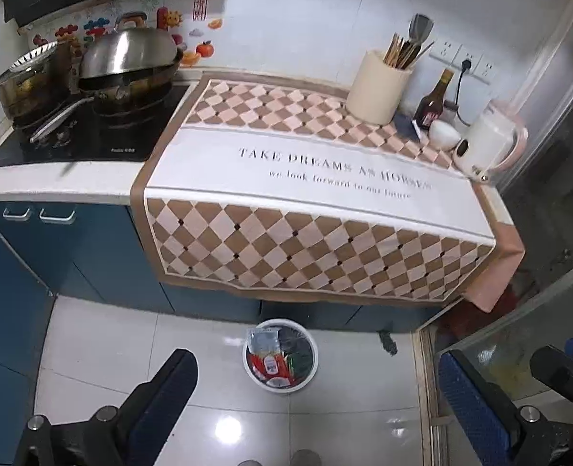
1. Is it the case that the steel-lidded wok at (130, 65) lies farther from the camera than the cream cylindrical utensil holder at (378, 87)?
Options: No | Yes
No
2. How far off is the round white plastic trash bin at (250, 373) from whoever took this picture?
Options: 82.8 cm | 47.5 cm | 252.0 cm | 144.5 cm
82.8 cm
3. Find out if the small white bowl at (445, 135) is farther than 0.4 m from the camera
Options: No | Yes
Yes
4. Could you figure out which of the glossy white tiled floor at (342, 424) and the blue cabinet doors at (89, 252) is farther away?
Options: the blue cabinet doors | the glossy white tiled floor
the glossy white tiled floor
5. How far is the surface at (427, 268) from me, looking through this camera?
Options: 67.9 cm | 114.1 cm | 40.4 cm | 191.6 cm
67.9 cm
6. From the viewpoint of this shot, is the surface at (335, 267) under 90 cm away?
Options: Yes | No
Yes
